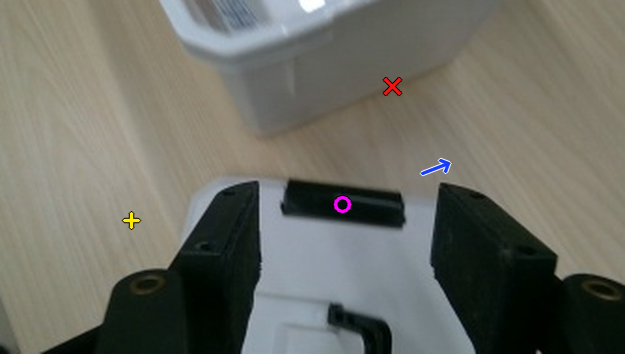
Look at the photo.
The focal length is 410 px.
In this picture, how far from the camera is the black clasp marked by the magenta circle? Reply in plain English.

It's 23.1cm away.

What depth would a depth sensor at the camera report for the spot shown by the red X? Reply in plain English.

Depth: 28.0cm.

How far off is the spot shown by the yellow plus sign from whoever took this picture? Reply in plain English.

I'd estimate 25.3cm.

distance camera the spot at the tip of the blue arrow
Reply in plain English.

It's roughly 27.0cm from the lens.

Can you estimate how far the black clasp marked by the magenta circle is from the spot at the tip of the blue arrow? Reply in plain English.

My estimate is 8.6cm.

